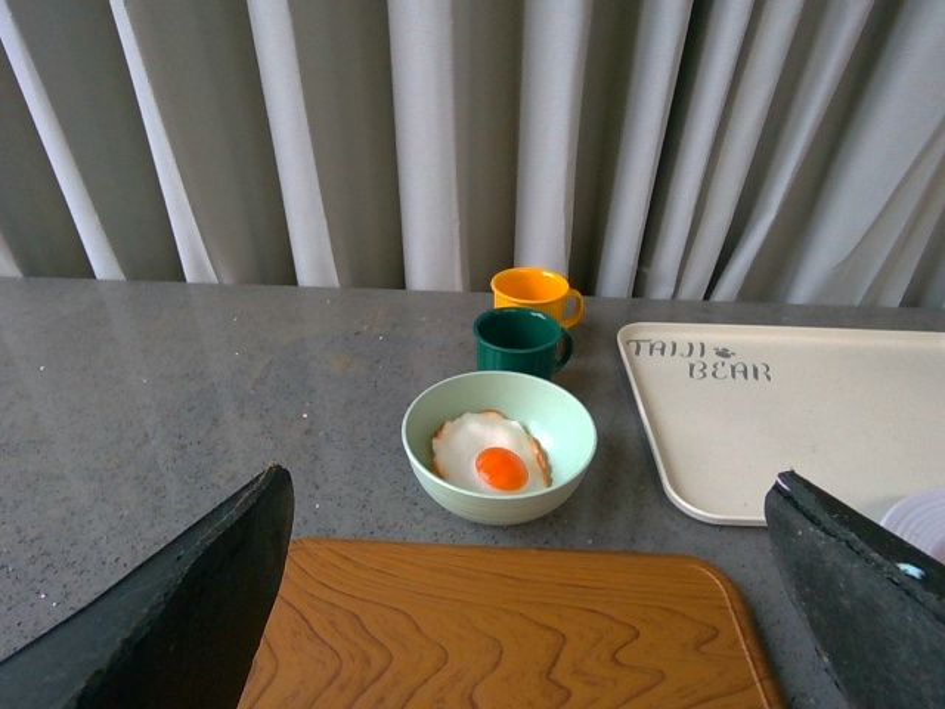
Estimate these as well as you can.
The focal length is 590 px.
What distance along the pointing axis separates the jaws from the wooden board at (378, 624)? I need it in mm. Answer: 125 millimetres
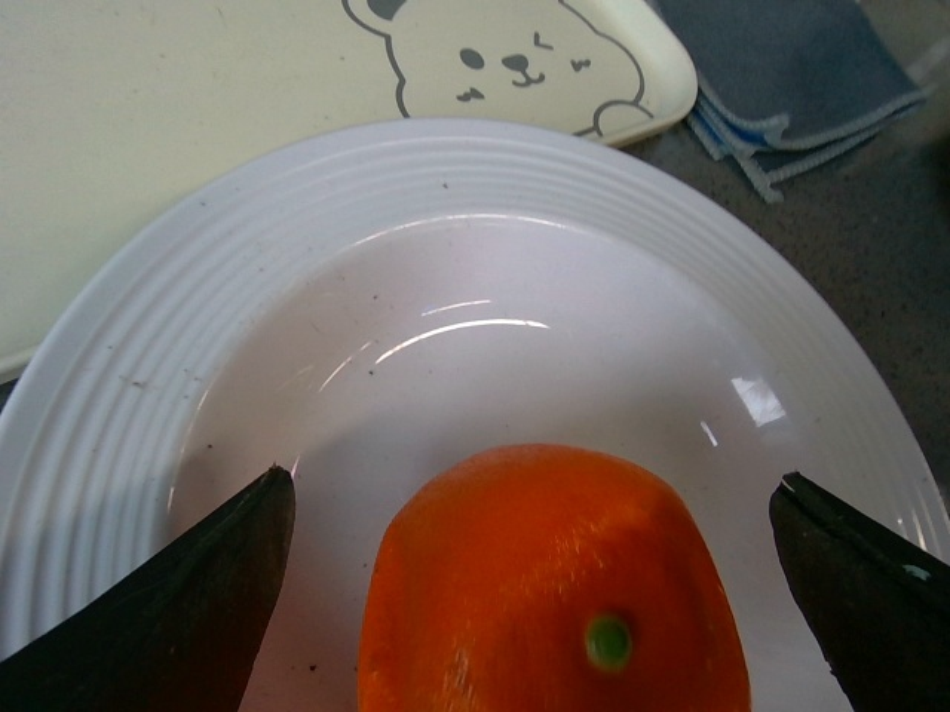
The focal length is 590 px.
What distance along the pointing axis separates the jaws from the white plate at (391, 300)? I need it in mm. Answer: 61 millimetres
